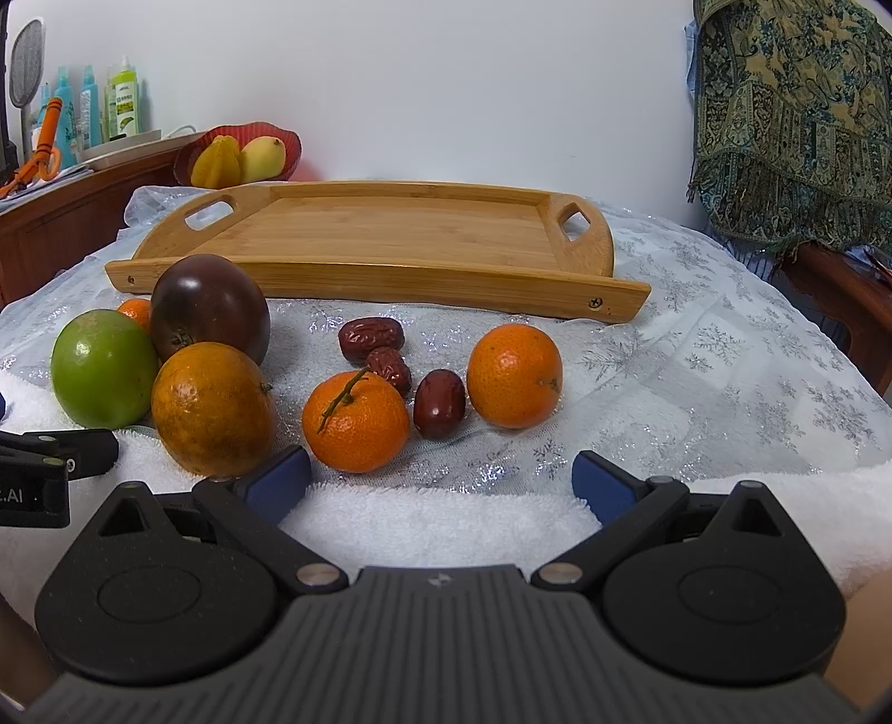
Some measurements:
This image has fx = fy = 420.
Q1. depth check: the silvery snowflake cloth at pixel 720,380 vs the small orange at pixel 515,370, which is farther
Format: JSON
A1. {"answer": "silvery snowflake cloth"}

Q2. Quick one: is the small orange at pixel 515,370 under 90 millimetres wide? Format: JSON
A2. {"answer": true}

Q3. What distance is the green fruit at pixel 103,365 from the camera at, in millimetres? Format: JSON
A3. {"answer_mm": 133}

